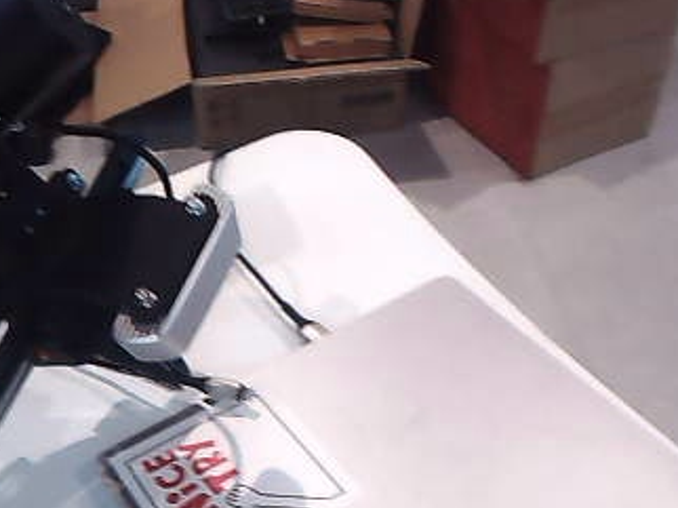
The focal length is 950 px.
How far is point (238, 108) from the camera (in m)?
1.741
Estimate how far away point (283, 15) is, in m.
1.788
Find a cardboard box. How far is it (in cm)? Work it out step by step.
Pixel: (548, 57)
Edges: (426, 30), (674, 30)
Apparent size = 674 - 426 = 248 px
True size ≈ 44.7 cm
Depth = focal length × true size / apparent size = 950 × 44.7 / 248 = 171.2 cm
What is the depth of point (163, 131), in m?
1.876
